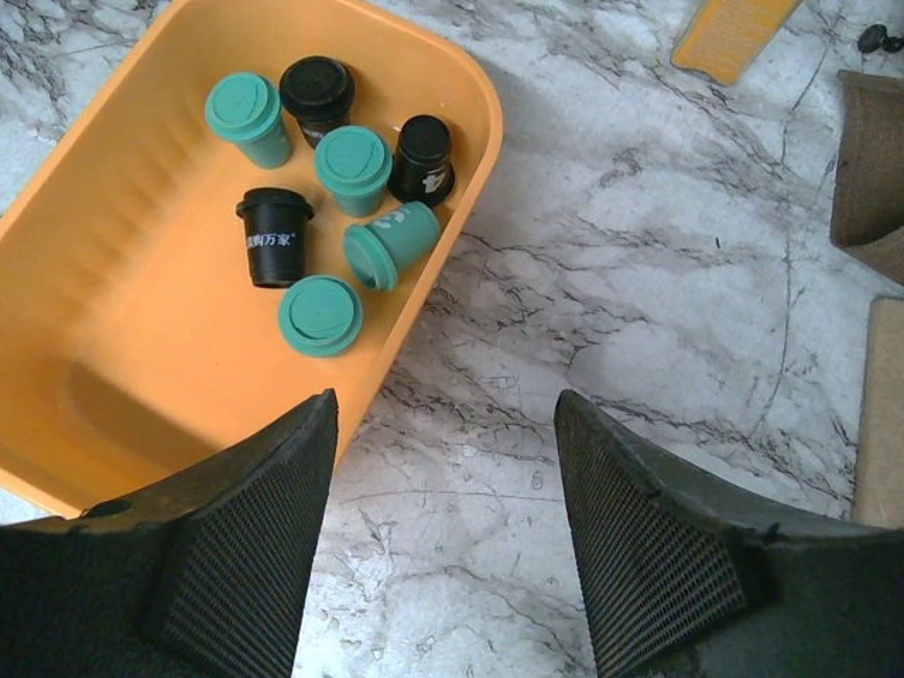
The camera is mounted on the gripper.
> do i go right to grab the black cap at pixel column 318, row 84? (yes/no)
no
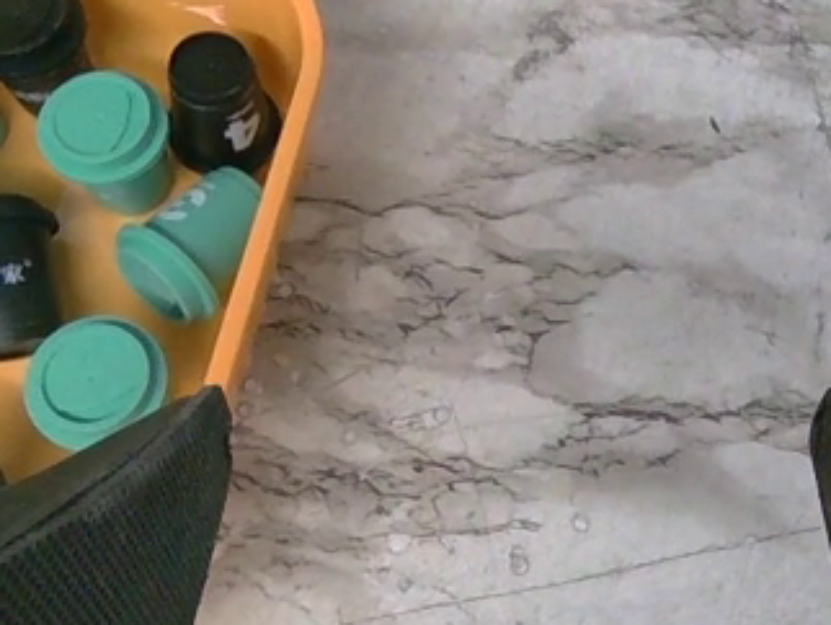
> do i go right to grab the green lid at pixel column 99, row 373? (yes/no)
no
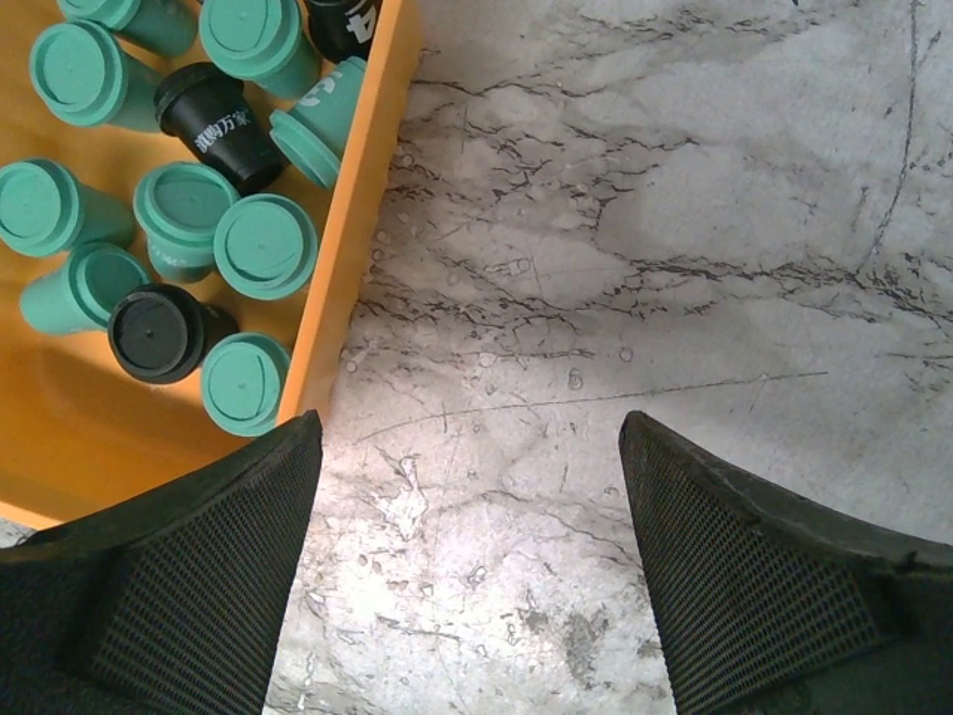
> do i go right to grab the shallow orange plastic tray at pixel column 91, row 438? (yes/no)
no
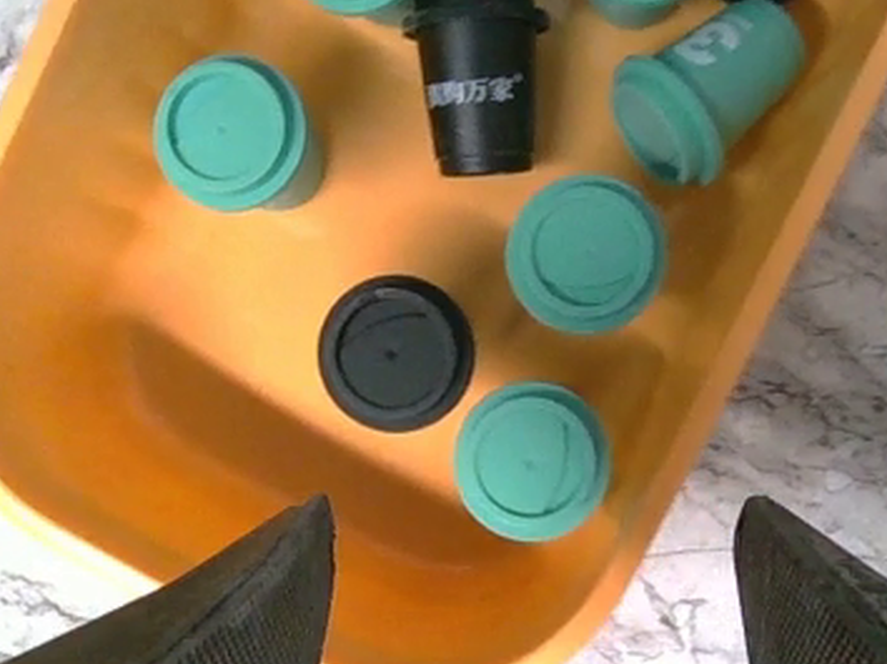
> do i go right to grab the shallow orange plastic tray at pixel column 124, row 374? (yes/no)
no
